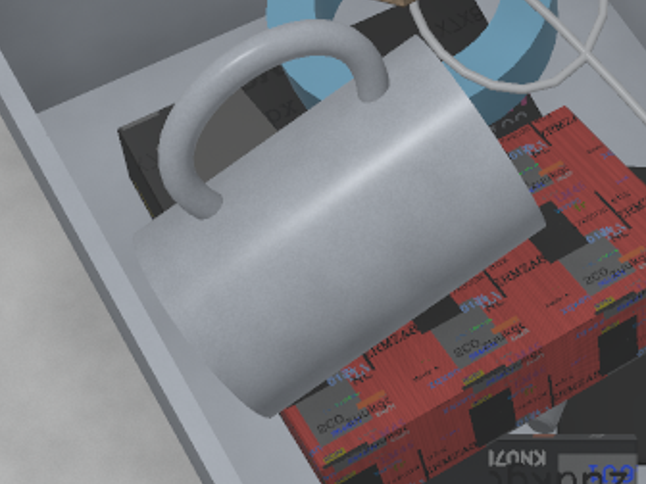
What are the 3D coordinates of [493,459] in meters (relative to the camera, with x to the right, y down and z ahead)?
(0.065, 0.084, 0.450)

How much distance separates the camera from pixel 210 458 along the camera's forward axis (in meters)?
0.337

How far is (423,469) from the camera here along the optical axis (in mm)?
410

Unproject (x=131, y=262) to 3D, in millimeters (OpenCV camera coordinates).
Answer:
(-85, 10, 551)

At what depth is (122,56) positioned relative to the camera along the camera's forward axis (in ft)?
1.911

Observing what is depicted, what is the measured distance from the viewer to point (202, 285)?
353mm

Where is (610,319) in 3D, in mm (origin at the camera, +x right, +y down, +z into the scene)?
(99, 27, 404)

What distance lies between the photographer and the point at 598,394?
50.7cm

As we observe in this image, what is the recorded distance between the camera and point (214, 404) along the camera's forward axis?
0.519 m

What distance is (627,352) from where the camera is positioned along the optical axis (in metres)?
0.423

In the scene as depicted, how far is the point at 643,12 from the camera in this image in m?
0.584

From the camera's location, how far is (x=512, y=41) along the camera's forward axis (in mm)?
455
